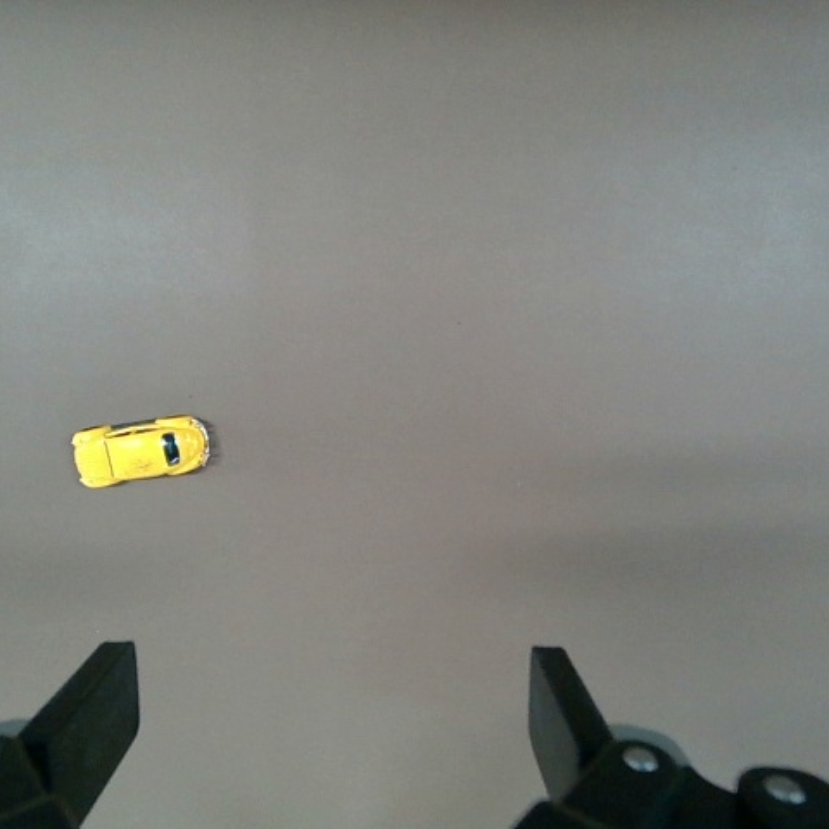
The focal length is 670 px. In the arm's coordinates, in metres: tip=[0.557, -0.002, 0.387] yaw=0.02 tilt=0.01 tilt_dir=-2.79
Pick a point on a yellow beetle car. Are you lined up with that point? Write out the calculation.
Yellow beetle car: pixel (159, 448)
Spot straight below the gripper: (373, 432)
Gap right in the image ≈ -0.167 m
Gap up in the image ≈ -0.006 m
Image right, in the arm's axes = (cos(yaw), sin(yaw)) = (cos(0.02), sin(0.02)) = (1.000, 0.020)
Image up, in the arm's axes = (-sin(yaw), cos(yaw)) = (-0.020, 1.000)
Move = gap right · image right + gap up · image up = -0.167 · (1.000, 0.020) + (-0.006) · (-0.020, 1.000) = (-0.167, -0.009) m
Target = tip + move = (0.557, -0.002) + (-0.167, -0.009) = (0.390, -0.011) m
Length of the move = √((-0.167)² + (-0.009)²) = 0.167 m
Lined up (within 0.02 m)? 0.167 ≥ 0.02, so no
